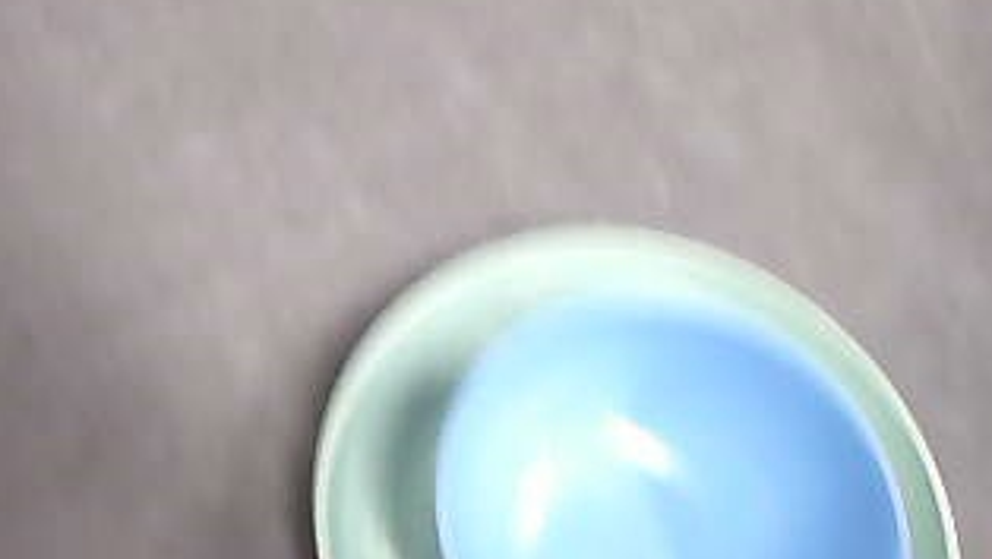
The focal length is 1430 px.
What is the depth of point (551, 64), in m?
0.54
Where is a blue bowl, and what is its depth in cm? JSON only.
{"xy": [649, 465], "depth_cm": 46.6}
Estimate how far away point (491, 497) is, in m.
0.45
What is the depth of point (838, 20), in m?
0.58
